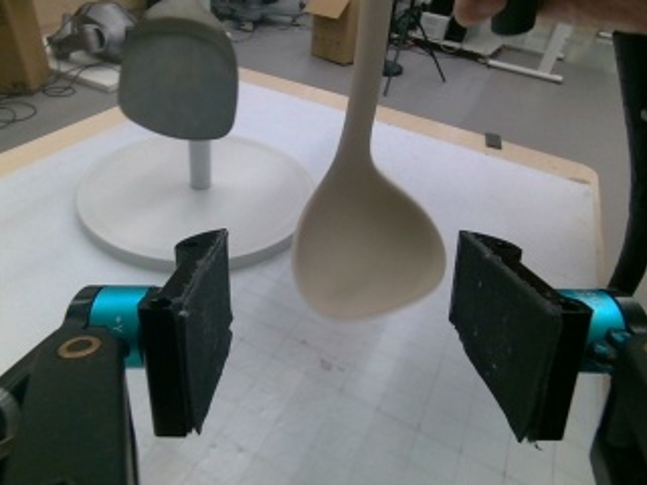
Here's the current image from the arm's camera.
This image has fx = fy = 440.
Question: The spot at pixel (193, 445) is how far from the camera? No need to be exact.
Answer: It's roughly 224 mm from the lens.

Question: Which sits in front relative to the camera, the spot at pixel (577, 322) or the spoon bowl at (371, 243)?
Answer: Going with the spot at pixel (577, 322).

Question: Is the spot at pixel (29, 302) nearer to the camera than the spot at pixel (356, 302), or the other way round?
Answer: The spot at pixel (356, 302) is closer to the camera.

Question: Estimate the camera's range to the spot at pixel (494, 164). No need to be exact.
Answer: It's about 534 mm away.

